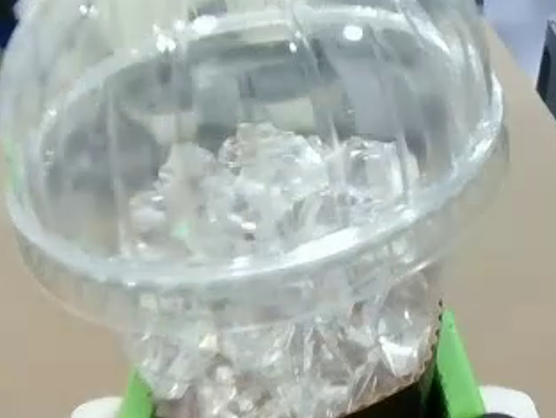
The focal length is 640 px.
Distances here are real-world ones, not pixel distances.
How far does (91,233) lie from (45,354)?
14.06 inches

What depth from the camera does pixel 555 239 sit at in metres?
0.418

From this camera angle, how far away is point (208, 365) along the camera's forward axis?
0.314ft

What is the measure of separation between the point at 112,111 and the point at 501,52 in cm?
66.8

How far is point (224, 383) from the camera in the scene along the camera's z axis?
97 mm

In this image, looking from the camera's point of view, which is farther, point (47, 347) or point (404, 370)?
point (47, 347)

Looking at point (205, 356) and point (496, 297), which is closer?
point (205, 356)

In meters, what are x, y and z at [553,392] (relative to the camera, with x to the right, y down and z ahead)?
(0.146, 0.103, 0.319)

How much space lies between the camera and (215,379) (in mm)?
97

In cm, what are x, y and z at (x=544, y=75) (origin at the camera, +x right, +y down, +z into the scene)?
(91.7, -45.5, 205.8)

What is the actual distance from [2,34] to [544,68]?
111.22 inches

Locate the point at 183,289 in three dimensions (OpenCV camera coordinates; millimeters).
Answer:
(-12, 10, 82)

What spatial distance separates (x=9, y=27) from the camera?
3315mm

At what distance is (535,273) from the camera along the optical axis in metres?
0.398

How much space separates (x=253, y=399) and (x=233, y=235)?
0.095 feet

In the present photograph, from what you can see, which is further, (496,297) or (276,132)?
(496,297)

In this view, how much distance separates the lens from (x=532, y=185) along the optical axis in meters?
0.474

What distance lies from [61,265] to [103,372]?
32.7 centimetres

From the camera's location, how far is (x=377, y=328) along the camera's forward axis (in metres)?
0.098

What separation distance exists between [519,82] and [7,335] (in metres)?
0.524

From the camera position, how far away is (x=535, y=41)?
2.815 metres
